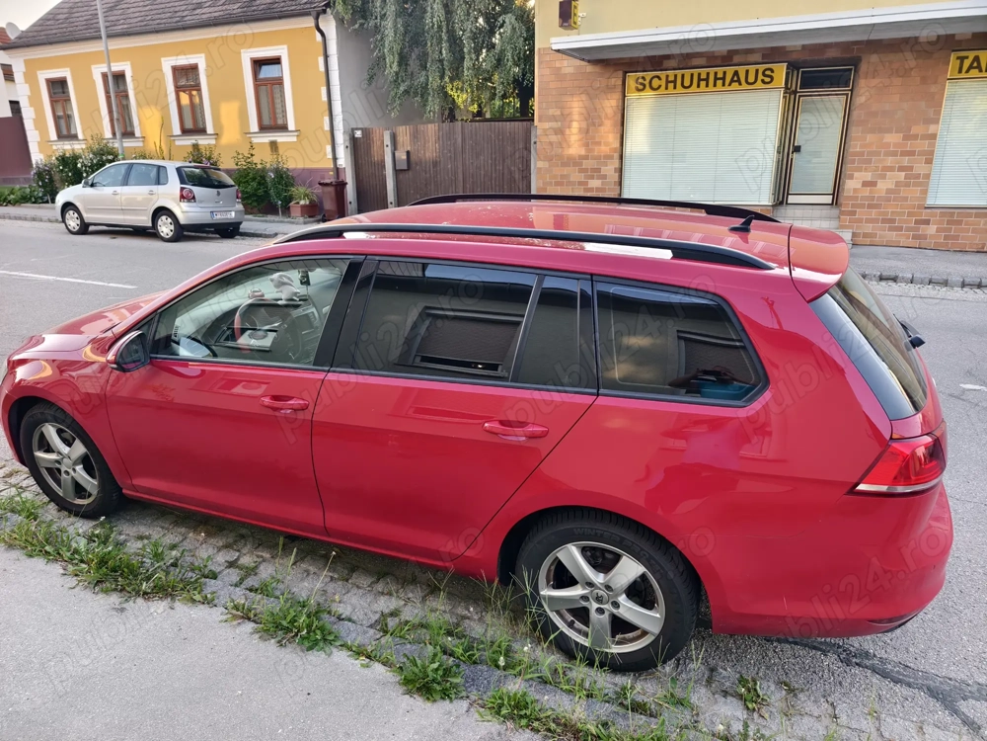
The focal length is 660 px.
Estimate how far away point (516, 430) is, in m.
2.05
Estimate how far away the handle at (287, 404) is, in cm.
243.3
